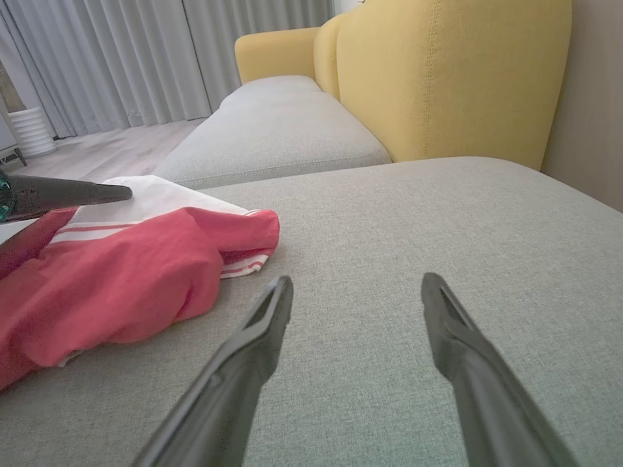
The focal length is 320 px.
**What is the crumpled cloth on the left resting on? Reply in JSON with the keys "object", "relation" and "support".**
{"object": "crumpled cloth", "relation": "on", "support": "sofa seat"}

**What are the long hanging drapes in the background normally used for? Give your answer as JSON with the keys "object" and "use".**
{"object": "curtains", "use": "covering a window to block light and give privacy"}

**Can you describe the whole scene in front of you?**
I am looking along a sofa with a grey seat and a yellow back and arm, with a crumpled red and white cloth lying on the left. My two dark gripper fingers are open in the foreground, and another dark, pointed tool reaches in over the cloth from the left. Behind the sofa's far end are grey curtains and a pale wood-look floor.

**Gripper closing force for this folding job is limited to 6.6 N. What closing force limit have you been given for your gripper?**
6.6 N

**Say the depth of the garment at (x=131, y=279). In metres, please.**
0.218 metres

